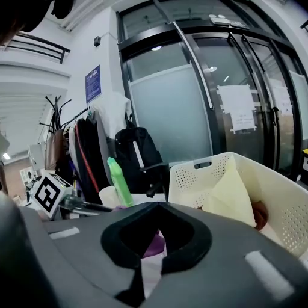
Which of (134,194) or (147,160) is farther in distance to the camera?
(147,160)

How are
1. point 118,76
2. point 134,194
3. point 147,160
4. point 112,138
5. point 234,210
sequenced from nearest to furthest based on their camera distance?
point 234,210, point 134,194, point 147,160, point 112,138, point 118,76

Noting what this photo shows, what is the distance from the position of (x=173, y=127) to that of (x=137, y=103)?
1.937 ft

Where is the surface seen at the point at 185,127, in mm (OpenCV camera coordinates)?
(372, -325, 1037)

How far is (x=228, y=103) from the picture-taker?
2.558 ft

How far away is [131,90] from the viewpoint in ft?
3.691

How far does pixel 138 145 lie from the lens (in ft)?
2.173

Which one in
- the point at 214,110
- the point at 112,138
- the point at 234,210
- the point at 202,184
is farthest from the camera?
the point at 214,110

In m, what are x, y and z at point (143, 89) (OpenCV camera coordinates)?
(-0.141, -0.859, 1.078)

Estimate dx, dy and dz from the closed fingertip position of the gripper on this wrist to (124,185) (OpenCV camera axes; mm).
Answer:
(-118, 69, 237)

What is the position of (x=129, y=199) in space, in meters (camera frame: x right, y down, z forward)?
(-0.103, 0.189, 0.351)

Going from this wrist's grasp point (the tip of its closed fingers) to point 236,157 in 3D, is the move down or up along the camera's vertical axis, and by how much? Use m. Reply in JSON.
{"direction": "up", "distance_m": 0.043}

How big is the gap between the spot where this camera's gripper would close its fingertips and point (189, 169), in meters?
0.267

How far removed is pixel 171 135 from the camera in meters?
1.111

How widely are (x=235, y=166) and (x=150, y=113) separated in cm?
112.3

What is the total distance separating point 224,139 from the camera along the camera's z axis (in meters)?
0.870

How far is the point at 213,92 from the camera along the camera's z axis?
788 mm

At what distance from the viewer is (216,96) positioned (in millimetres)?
795

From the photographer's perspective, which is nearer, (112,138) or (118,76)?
(112,138)

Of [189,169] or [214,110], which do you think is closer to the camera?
[189,169]

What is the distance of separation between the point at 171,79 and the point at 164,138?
77.9cm

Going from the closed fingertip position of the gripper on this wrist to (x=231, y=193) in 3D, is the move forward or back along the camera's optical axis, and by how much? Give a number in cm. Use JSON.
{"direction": "forward", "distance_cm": 5.8}

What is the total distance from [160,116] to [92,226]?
1.178 meters

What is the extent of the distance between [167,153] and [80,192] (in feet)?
3.488

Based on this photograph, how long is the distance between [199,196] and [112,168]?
359 mm

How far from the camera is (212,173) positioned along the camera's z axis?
1.046ft

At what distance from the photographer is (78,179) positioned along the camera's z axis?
2.111 feet
